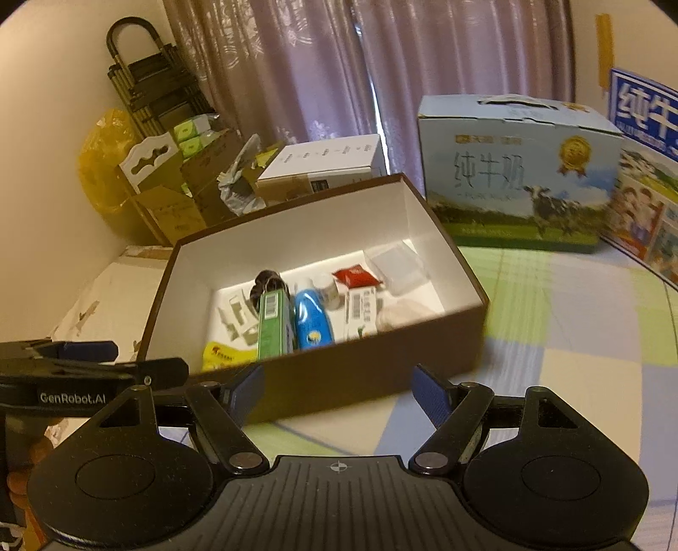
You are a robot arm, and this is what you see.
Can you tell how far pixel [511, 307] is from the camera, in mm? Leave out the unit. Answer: 350
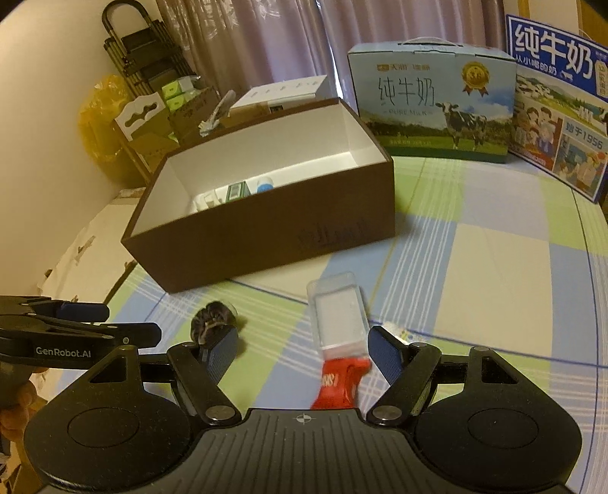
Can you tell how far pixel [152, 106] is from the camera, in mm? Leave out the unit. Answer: 1198
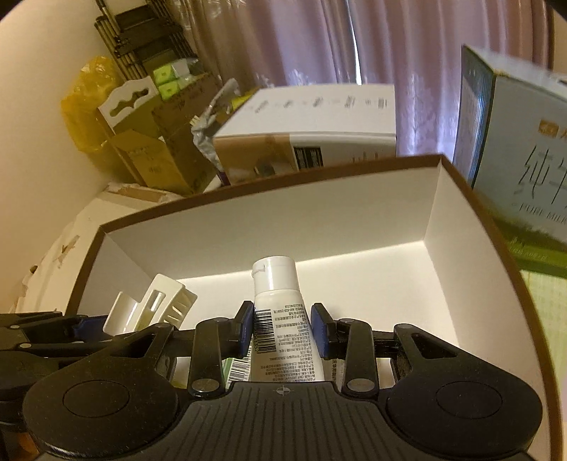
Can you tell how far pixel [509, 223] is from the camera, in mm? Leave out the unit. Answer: 178
